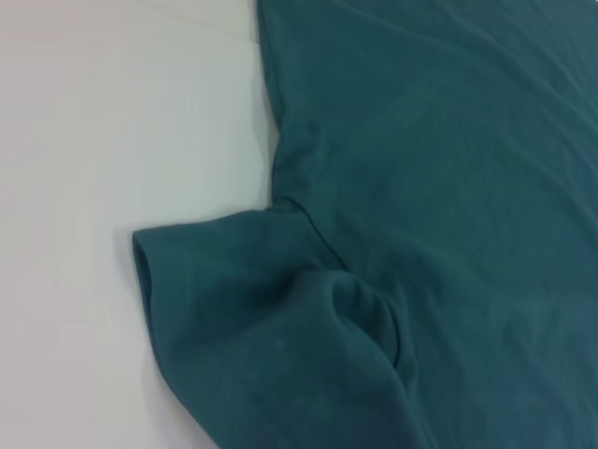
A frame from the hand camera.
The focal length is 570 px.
[request] 0.5 metres — is point column 227, row 71 closer than that to the camera? Return a boolean.
[reply] True
[request] Estimate how far from the lens point column 374, row 273 is. Reply in plain English.
[reply] From the lens, point column 374, row 273 is about 0.286 metres away.
[request] Straight-line distance, point column 147, row 106 to point column 227, row 71? Reply in plain English.
[reply] Measured point to point, point column 147, row 106 and point column 227, row 71 are 0.058 metres apart.
[request] Is it more than 0.5 metres from the camera to point column 93, row 38? Return a boolean.
[reply] False
[request] In this image, which is closer: point column 296, row 98 or point column 181, row 210? Reply in plain English.
[reply] Weighing point column 296, row 98 against point column 181, row 210 for camera distance, the nearer is point column 181, row 210.
